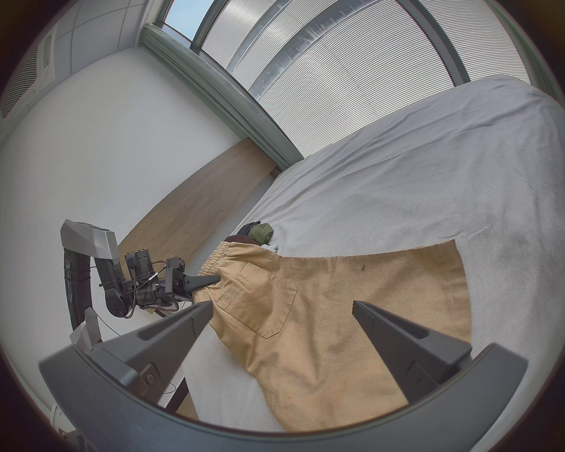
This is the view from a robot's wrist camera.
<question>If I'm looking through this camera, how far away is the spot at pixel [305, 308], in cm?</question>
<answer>23.8 centimetres.</answer>
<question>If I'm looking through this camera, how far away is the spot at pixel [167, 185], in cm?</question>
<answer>86.5 centimetres.</answer>
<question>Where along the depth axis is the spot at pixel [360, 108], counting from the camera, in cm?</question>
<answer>82.7 centimetres.</answer>
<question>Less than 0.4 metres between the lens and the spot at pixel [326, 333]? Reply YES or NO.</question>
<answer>YES.</answer>
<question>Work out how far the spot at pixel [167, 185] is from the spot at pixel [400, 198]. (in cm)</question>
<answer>119.6 centimetres.</answer>
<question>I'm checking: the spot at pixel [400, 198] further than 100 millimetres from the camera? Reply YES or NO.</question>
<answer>YES.</answer>
